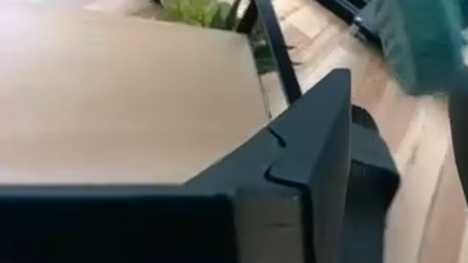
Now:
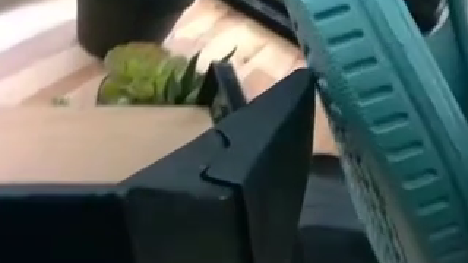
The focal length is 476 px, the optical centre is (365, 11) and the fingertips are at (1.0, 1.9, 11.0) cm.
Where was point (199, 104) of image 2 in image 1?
[240, 31]
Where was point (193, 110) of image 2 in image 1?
[235, 36]
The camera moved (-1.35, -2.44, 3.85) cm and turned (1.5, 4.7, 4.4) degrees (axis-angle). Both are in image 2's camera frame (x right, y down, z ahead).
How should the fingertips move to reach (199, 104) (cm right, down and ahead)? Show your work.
In image 1: (240, 31)
Lens distortion: small
With the camera's turn undone = (240, 31) rotated by (-1.5, -4.7, -4.4) degrees = (199, 55)
Shift in y = 55 - 104 = -49 px
Pixels from centre = 55 - 11 = 44 px
Depth = (focal length * move down - pixels from centre * move ahead) / shift = (476 * (-2.44) - 44 * 3.85) / (-49) = (-1161.44 - 169.4) / (-49) = -1330.84 / (-49) = 27.2 cm
Right of the camera = (x - centre x) * depth / focal length = (199 - 365) * 27.2 / 476 = -9.5 cm
Down from the camera = (y - centre y) * depth / focal length = (104 - 11) * 27.2 / 476 = 5.3 cm
From the fingertips = (right, down, depth) - fingertips = (-9.5, 5.3, 27.2) - (1.0, 1.9, 11.0) = (-10.5, 3.4, 16.2) cm
Between the fingers? no
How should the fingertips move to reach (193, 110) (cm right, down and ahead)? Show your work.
In image 1: (235, 36)
Lens distortion: small
With the camera's turn undone = (235, 36) rotated by (-1.5, -4.7, -4.4) degrees = (195, 61)
Shift in y = 61 - 110 = -49 px
Pixels from centre = 61 - 11 = 50 px
Depth = (focal length * move down - pixels from centre * move ahead) / shift = (476 * (-2.44) - 50 * 3.85) / (-49) = (-1161.44 - 192.5) / (-49) = -1353.94 / (-49) = 27.6 cm
Right of the camera = (x - centre x) * depth / focal length = (193 - 365) * 27.6 / 476 = -10.0 cm
Down from the camera = (y - centre y) * depth / focal length = (110 - 11) * 27.6 / 476 = 5.7 cm
From the fingertips = (right, down, depth) - fingertips = (-10.0, 5.7, 27.6) - (1.0, 1.9, 11.0) = (-11.0, 3.8, 16.6) cm
Between the fingers? no
